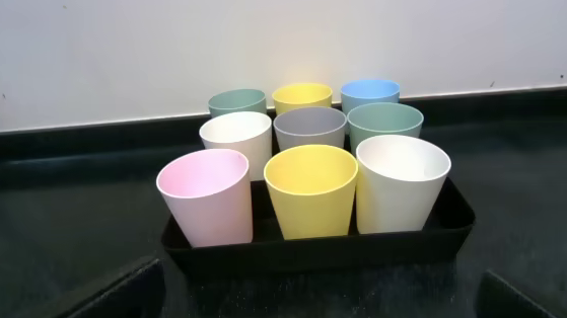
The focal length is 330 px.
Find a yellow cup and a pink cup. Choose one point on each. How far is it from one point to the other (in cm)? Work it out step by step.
Yellow cup: pixel (311, 171), depth ≈ 28.6 cm
Pink cup: pixel (203, 180), depth ≈ 28.1 cm
Gap across the image ≈ 9.3 cm
Depth gap = 28.6 - 28.1 = 0.5 cm
Straight-line distance = √(gap across the image² + depth gap²) = √(9.3² + 0.5²) = 9.3 cm
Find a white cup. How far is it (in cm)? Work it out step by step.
Location: (404, 162)
Opposite edges: (403, 136), (403, 230)
Apparent size = 230 - 136 = 94 px
Physical size ≈ 8.2 cm
Depth = focal length × physical size / apparent size = 330 × 8.2 / 94 = 28.8 cm
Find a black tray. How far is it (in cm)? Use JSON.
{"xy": [273, 255], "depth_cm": 26.2}
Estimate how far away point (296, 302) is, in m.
0.26
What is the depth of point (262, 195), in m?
0.33
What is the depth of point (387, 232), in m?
0.25
